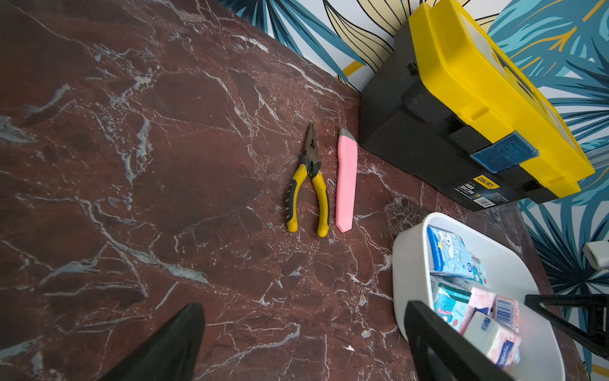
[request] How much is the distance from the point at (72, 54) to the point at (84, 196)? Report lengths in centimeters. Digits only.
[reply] 13.9
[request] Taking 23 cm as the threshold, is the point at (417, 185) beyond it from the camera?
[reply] yes
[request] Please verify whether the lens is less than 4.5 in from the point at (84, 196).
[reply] no
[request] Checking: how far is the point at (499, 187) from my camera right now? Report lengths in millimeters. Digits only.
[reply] 390
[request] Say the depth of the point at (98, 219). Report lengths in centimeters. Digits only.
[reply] 16.8
